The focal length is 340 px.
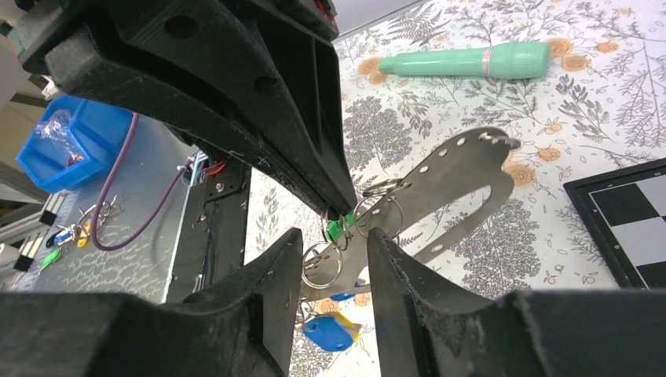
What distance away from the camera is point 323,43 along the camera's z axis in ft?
0.493

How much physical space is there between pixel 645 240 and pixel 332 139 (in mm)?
275

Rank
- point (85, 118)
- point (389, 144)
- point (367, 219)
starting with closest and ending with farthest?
point (367, 219)
point (389, 144)
point (85, 118)

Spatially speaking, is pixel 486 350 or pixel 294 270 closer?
pixel 486 350

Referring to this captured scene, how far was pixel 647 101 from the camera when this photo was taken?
1.145 ft

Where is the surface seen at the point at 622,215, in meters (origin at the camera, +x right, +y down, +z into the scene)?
(0.242, 0.020, 0.283)

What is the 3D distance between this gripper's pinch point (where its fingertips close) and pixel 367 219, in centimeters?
3.0

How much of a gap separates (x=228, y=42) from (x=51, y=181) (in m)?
0.856

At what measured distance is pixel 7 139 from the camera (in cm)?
227.3

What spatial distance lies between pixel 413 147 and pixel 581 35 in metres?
0.257

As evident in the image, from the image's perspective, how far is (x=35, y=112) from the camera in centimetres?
244.8

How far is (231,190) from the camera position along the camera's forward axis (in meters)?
0.531

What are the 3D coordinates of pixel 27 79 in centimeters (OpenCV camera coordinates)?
(-205.0, -74.7, 223.0)

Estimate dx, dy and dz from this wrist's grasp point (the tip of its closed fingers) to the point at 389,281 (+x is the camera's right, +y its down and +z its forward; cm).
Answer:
(1.5, 0.5, -5.9)

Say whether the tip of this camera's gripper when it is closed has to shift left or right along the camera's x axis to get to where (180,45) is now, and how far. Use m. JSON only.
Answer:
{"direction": "left", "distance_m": 0.040}

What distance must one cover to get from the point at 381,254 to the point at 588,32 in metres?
0.498

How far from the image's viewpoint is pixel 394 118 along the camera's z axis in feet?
1.586

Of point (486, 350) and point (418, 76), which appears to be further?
point (418, 76)

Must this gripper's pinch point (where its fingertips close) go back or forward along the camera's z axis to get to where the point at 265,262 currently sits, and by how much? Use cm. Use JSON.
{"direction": "back", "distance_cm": 5.0}

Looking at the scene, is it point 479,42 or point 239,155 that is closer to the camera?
point 239,155

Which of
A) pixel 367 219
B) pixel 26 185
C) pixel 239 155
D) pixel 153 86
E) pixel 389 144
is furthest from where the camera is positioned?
pixel 26 185

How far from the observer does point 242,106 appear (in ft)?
0.378

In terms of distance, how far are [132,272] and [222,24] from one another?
1.808 feet

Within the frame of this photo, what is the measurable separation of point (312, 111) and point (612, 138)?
352 mm

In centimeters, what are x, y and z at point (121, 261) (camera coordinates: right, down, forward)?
(-35.2, 11.4, 55.1)

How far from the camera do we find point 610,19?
0.427 meters

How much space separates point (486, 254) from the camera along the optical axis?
0.330 metres
